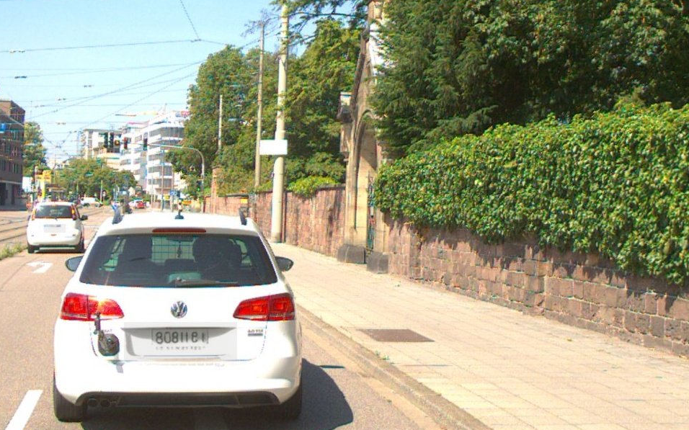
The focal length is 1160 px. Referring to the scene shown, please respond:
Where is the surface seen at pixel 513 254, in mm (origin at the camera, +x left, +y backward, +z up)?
(-2379, -16698, -532)

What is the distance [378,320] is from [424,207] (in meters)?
7.18

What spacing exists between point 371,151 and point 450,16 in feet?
22.5

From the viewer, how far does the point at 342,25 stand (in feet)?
93.3

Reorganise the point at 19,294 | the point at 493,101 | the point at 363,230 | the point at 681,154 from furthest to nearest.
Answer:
the point at 363,230 → the point at 493,101 → the point at 19,294 → the point at 681,154

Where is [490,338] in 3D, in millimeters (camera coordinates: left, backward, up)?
(-1584, -12862, -1279)

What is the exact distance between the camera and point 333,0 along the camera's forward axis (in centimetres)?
3082

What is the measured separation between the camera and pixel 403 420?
8340 millimetres

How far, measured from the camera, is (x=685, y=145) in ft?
36.2

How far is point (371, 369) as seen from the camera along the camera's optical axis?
1096cm

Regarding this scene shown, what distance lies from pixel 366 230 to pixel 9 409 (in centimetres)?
1873

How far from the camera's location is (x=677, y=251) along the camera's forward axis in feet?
37.6

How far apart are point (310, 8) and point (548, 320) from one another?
18199 mm

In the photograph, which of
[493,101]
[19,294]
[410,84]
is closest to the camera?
[19,294]

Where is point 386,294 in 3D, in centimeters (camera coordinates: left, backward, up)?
(-64, -1816, -117)

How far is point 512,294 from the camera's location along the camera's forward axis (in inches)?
655

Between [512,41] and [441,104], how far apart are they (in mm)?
2788

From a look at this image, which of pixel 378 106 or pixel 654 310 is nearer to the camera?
pixel 654 310

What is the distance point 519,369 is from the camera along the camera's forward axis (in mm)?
10112

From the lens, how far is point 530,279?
53.5ft

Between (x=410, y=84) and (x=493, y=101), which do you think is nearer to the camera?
(x=410, y=84)

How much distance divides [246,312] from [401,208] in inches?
673

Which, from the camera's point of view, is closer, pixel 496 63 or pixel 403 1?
pixel 496 63
